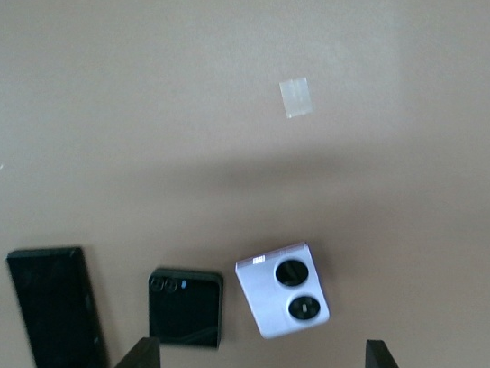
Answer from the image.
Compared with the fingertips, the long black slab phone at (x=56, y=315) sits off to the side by 22.4 centimetres to the left.
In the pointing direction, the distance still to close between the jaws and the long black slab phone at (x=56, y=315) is 18.5 centimetres.
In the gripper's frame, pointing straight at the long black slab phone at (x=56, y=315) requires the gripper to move down.
